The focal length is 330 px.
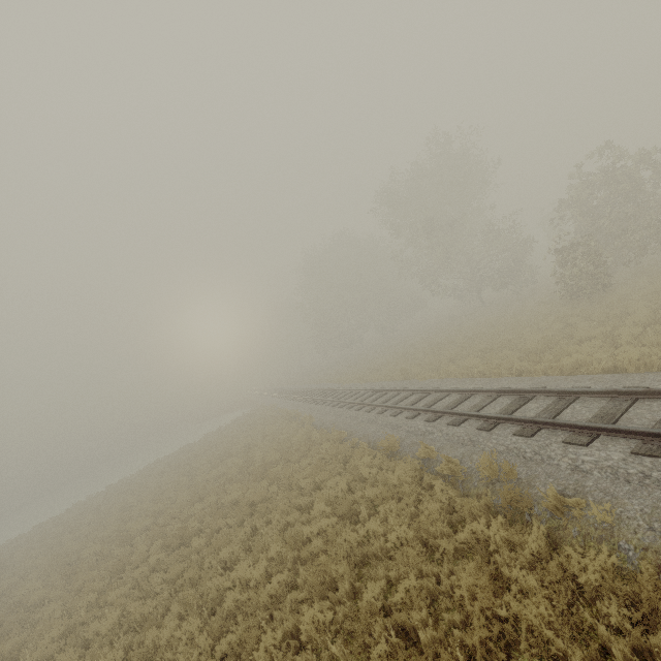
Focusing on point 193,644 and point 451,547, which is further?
point 193,644

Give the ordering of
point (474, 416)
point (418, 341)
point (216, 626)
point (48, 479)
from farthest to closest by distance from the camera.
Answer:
point (48, 479) → point (418, 341) → point (474, 416) → point (216, 626)

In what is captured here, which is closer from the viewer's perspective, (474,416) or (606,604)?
(606,604)

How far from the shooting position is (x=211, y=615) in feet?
25.8

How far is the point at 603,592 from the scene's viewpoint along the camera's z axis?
14.2 ft

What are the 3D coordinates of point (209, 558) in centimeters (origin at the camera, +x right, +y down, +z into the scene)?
(-352, 661, 959)

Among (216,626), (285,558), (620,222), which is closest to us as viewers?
(216,626)

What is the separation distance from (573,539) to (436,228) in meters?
27.5

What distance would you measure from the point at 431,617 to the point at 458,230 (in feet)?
93.5

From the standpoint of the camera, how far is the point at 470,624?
195 inches

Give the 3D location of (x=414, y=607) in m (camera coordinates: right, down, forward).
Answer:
(1.36, 4.47, 5.32)

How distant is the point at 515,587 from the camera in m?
4.63

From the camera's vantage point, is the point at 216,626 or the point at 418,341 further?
the point at 418,341

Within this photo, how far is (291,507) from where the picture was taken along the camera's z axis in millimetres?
10719

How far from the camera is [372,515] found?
8.67 meters

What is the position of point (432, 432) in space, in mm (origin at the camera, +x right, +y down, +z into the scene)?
(3239, 3239, 10523)

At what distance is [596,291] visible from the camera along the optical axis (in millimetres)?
17562

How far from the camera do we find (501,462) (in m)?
7.52

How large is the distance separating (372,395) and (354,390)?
3.22 metres

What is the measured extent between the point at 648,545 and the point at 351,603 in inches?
192
